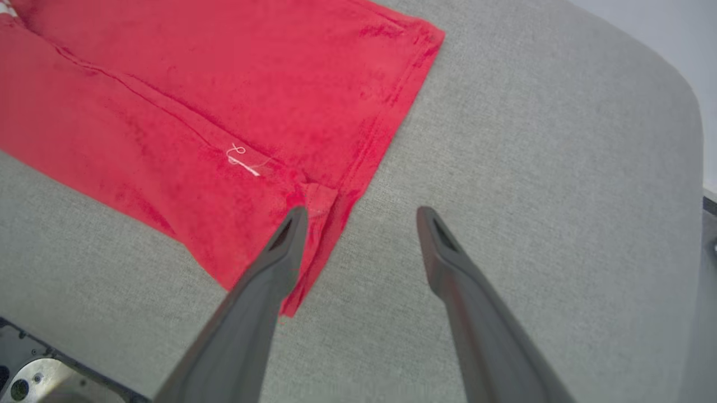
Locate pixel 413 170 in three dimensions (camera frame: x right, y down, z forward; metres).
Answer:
(0.043, -0.022, 0.210)

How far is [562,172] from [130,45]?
1.183ft

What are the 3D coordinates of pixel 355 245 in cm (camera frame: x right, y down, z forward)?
(-0.1, 3.4, 19.7)

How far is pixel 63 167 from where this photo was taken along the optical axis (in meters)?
0.187

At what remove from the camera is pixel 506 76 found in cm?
24.0

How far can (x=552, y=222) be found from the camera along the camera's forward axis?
21.9 centimetres

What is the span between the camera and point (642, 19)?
0.326 metres

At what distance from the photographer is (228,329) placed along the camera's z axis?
0.062 metres

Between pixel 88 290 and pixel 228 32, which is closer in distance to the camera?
pixel 88 290

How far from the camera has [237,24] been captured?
0.217 m

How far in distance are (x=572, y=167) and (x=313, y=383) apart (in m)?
0.267

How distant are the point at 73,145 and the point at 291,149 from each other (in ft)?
0.508

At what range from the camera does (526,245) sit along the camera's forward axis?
0.694 feet

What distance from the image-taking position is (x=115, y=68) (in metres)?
0.199

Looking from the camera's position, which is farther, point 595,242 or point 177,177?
point 595,242

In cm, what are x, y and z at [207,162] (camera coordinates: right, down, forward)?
(-10.4, -2.5, 19.1)

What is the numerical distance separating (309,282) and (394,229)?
7.1 cm

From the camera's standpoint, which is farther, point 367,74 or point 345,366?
point 367,74

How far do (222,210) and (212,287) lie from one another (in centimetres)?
5.4

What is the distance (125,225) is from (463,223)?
24.3cm

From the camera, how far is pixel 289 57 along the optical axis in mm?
215
